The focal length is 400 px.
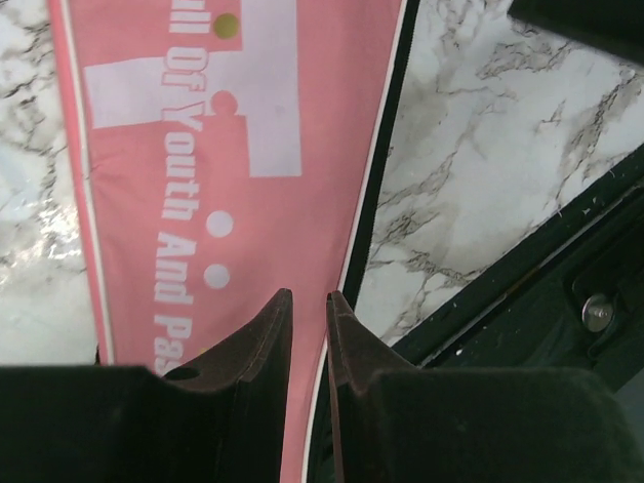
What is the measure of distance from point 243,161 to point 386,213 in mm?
103

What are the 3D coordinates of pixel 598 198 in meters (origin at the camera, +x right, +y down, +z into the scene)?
(0.210, -0.033, 0.300)

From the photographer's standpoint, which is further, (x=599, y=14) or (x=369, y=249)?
(x=369, y=249)

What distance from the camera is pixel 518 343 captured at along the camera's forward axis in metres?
0.292

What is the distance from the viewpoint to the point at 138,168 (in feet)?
0.614

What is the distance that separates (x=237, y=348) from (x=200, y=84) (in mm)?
134

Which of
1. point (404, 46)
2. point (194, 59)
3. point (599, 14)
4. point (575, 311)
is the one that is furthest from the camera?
point (575, 311)

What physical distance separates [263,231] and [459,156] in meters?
0.146

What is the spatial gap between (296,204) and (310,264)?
0.101 feet

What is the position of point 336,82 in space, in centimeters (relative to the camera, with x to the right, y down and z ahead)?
(0.7, -7.7, 19.6)

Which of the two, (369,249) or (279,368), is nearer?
(279,368)

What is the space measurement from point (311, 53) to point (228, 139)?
2.23 inches

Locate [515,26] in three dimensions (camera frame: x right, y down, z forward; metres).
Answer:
(0.128, -0.143, 0.264)

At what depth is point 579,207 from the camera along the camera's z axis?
0.296 m

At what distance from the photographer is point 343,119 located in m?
0.200

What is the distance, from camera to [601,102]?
290mm

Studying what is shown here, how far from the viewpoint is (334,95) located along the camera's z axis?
0.645ft

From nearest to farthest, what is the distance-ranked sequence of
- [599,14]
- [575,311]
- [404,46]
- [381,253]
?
[599,14] < [404,46] < [381,253] < [575,311]

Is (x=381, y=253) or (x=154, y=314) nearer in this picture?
(x=154, y=314)

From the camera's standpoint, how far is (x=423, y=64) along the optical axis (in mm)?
249

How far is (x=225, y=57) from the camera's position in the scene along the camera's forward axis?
0.179 m

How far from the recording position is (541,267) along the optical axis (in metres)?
0.295

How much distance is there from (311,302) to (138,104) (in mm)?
124
